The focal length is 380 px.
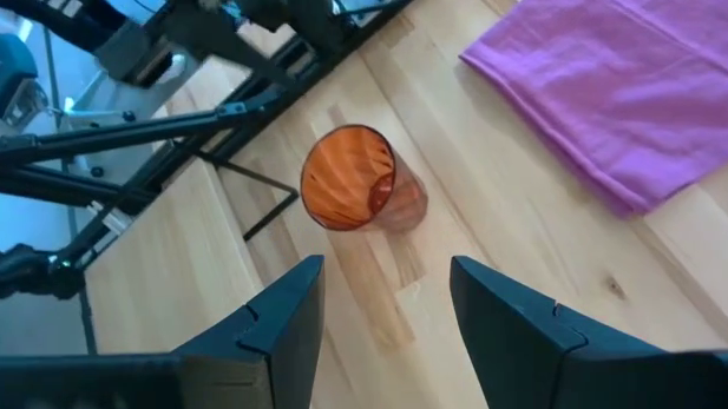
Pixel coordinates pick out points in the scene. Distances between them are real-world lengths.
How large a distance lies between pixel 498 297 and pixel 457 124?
35.0 centimetres

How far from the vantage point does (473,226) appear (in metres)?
0.376

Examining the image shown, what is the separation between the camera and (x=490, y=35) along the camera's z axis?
401 millimetres

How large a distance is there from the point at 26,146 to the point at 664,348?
2.058 ft

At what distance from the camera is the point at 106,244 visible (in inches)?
24.60

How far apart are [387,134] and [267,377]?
0.408 metres

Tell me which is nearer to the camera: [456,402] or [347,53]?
[456,402]

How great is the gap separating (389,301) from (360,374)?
83 mm

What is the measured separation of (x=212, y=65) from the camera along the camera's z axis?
61.3 cm

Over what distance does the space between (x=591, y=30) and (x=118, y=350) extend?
540 mm

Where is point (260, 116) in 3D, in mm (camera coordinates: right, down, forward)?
(-139, -119, 513)

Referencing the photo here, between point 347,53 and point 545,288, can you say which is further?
point 347,53

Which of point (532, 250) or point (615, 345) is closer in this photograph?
point (615, 345)

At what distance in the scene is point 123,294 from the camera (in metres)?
0.374

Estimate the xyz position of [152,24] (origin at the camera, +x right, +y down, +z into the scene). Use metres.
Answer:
(-0.122, -0.104, 0.219)

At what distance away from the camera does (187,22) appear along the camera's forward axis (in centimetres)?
22.1

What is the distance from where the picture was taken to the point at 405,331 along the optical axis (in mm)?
386

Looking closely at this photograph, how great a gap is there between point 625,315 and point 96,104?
2.801 metres

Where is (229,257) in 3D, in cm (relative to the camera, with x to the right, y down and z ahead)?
(-11.5, 4.6, 32.6)

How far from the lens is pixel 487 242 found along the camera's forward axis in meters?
0.367

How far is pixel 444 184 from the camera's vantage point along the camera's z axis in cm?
40.0

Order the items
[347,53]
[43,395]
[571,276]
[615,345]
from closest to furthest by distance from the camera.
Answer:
[43,395] < [615,345] < [571,276] < [347,53]

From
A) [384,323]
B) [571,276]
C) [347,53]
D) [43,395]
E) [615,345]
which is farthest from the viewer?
[347,53]
